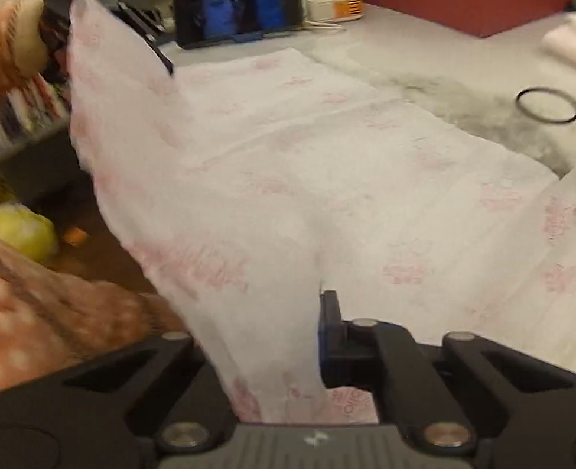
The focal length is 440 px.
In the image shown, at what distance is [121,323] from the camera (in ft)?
1.36

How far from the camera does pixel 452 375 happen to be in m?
0.08

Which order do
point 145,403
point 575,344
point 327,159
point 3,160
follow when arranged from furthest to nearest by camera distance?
point 3,160 > point 327,159 > point 575,344 > point 145,403

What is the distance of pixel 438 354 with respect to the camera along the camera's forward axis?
90 millimetres

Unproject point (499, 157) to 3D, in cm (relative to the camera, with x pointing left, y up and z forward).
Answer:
(-12.9, 4.6, 24.4)

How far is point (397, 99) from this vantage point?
1.081 feet

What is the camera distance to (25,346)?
24.5cm

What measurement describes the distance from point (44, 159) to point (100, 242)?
380 millimetres

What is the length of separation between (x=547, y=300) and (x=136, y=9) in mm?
431

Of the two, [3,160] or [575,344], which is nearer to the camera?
[575,344]

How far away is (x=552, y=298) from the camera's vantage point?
0.17 metres

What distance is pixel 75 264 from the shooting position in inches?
55.88

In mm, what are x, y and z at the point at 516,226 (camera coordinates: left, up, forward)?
(-109, 2, 191)

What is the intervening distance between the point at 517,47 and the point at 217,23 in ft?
1.15

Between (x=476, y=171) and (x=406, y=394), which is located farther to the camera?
(x=476, y=171)

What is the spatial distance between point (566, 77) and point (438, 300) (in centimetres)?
28.7

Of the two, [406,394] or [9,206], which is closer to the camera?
[406,394]

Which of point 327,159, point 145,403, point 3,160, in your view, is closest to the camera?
point 145,403

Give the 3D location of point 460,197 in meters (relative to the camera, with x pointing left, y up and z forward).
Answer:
(-0.088, 0.019, 0.214)

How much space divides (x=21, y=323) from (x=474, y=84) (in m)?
0.39

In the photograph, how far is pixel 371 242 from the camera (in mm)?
203

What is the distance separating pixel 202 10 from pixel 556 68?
41.2cm

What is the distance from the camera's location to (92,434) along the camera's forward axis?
0.06m
